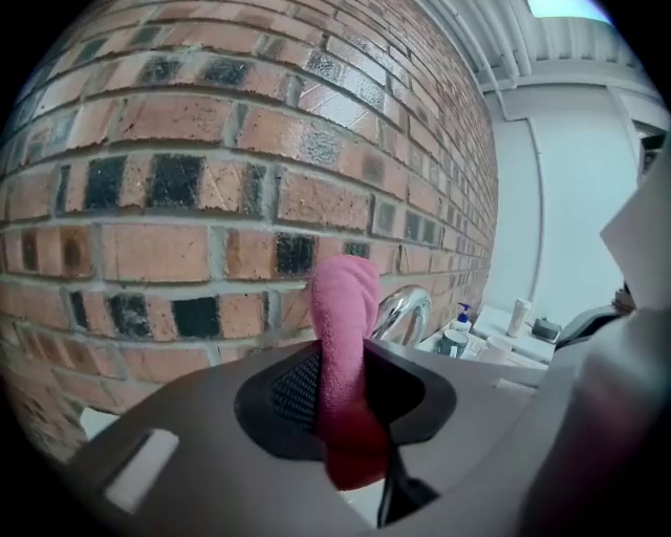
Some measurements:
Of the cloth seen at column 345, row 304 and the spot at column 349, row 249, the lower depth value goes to the cloth seen at column 345, row 304.
